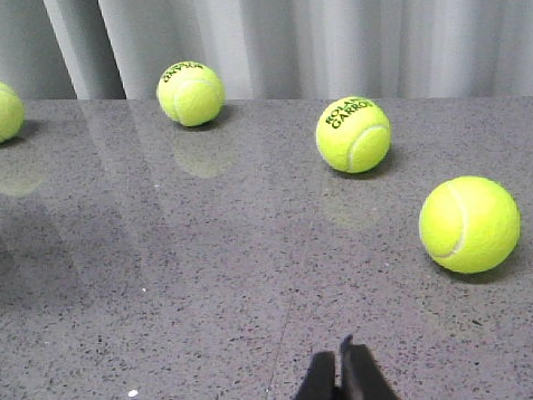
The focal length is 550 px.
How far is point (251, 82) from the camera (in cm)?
65.7
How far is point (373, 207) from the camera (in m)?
0.46
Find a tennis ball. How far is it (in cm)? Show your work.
Pixel: (470, 213)
Edge pixels: (419, 225), (519, 225)
Size in the image = 519 - 419 = 100 px
Physical size: about 6.4 cm
Depth = focal length * physical size / size in the image = 550 * 6.4 / 100 = 35.2 cm
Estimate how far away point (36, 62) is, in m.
0.70
